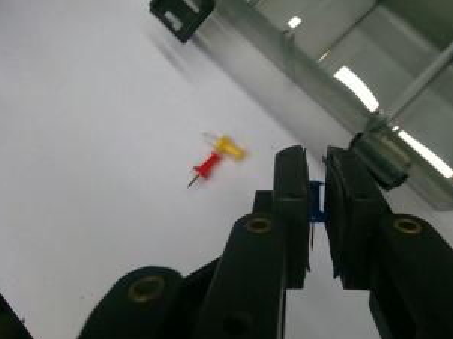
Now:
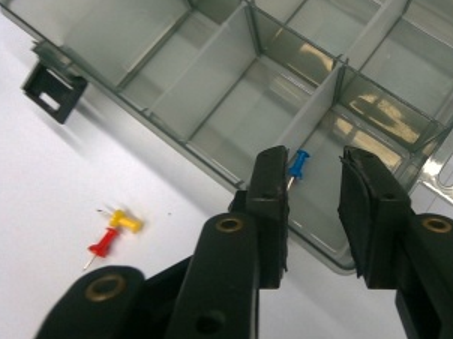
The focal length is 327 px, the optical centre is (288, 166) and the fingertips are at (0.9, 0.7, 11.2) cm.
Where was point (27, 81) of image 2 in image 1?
out of view
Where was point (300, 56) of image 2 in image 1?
[432, 2]
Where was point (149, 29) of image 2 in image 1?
out of view
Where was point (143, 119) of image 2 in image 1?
[273, 45]
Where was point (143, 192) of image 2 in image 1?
[248, 123]
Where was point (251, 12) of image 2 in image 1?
out of view
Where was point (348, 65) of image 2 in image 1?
out of view
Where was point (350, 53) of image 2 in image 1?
out of view
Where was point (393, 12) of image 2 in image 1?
out of view
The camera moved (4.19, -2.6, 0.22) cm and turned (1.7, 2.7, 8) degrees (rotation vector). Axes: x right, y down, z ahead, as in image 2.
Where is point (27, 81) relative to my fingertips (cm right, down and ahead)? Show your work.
Same point in image 1: out of view, so can't triangulate
Estimated depth ~ 15.4 cm
Right of the camera = (x - centre x) * depth / focal length = (27 - 288) * 15.4 / 327 = -12.3 cm
Down from the camera = (y - centre y) * depth / focal length = (81 - 166) * 15.4 / 327 = -4.0 cm
Offset = (right, down, depth) - fingertips = (-12.3, -4.0, 15.4) - (0.9, 0.7, 11.2) = (-13.2, -4.7, 4.2) cm
Between the fingers? no
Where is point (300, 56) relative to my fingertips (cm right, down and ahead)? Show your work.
Same point in image 1: (432, 2)
Lens distortion: small
Corrected for the turn = (432, 2) rotated by (-1.7, -2.7, -8) degrees = (389, 0)
Disparity in x = 389 - 300 = 89 px
Pixels from centre = 389 - 288 = 101 px
Depth = (focal length * move right - pixels from centre * move ahead) / disparity = (327 * 4.19 - 101 * 0.22) / 89 = (1370.13 - 22.22) / 89 = 1347.91 / 89 = 15.1 cm
Right of the camera = (x - centre x) * depth / focal length = (300 - 288) * 15.1 / 327 = 0.6 cm
Down from the camera = (y - centre y) * depth / focal length = (56 - 166) * 15.1 / 327 = -5.1 cm
Offset = (right, down, depth) - fingertips = (0.6, -5.1, 15.1) - (0.9, 0.7, 11.2) = (-0.3, -5.8, 3.9) cm
Between the fingers? no
